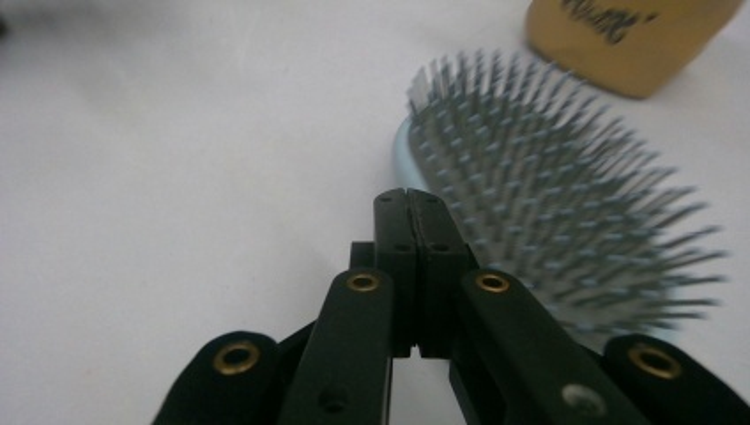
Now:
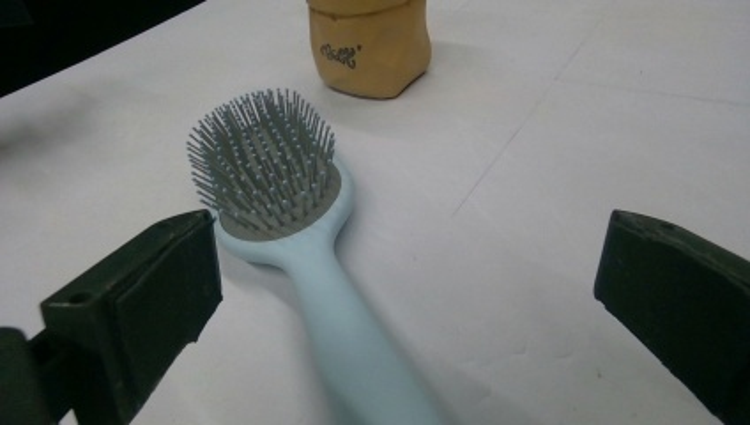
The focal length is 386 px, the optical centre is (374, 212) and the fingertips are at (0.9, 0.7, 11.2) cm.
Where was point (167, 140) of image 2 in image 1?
[297, 73]
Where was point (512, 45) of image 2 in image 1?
out of view
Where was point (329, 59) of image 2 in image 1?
[575, 17]
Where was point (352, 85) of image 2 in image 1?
[587, 65]
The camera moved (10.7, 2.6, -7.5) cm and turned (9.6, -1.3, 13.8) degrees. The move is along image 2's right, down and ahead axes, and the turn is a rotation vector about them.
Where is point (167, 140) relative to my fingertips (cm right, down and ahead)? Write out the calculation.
Match in image 1: (297, 73)
Lens distortion: small
With the camera's turn undone = (297, 73) rotated by (-9.6, 1.3, -13.8) degrees = (287, 162)
Parallax in x = 287 - 167 = 120 px
Pixels from centre = 287 - 374 = -87 px
Depth = (focal length × move right - pixels from centre × move ahead) / parallax = (386 × 10.7 - (-87) × (-7.5)) / 120 = (4130.2 - 652.5) / 120 = 3477.7 / 120 = 29.0 cm
Right of the camera = (x - centre x) × depth / focal length = (167 - 374) × 29.0 / 386 = -15.6 cm
Down from the camera = (y - centre y) × depth / focal length = (140 - 212) × 29.0 / 386 = -5.4 cm
From the fingertips = (right, down, depth) - fingertips = (-15.6, -5.4, 29.0) - (0.9, 0.7, 11.2) = (-16.5, -6.1, 17.8) cm
Between the fingers? no
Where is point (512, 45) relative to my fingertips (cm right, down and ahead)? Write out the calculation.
Match in image 1: out of view, so can't triangulate
Estimated depth ≈ 29.1 cm
Right of the camera = (x - centre x) × depth / focal length = (512 - 374) × 29.1 / 386 = 10.4 cm
Down from the camera = (y - centre y) × depth / focal length = (45 - 212) × 29.1 / 386 = -12.6 cm
From the fingertips = (right, down, depth) - fingertips = (10.4, -12.6, 29.1) - (0.9, 0.7, 11.2) = (9.5, -13.3, 17.9) cm
Between the fingers? no
